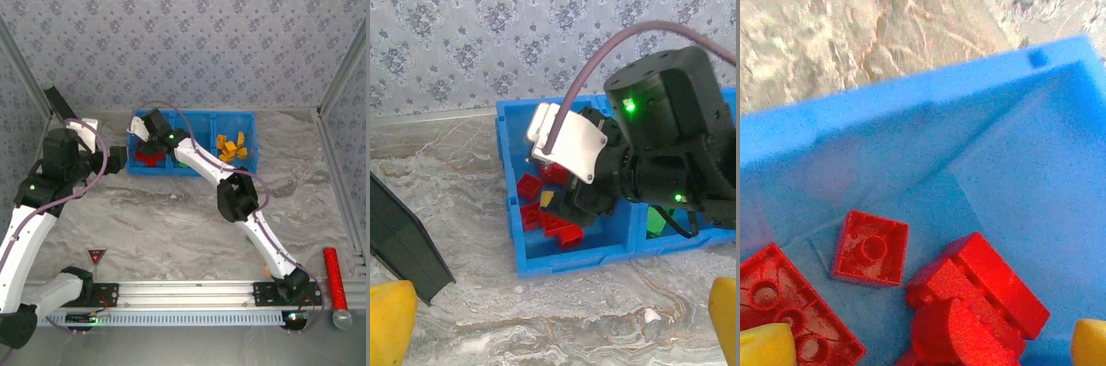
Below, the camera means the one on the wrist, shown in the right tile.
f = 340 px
Should the TCP slide left or right to align with the blue tray at (1068, 175)?
A. right B. left
=> A
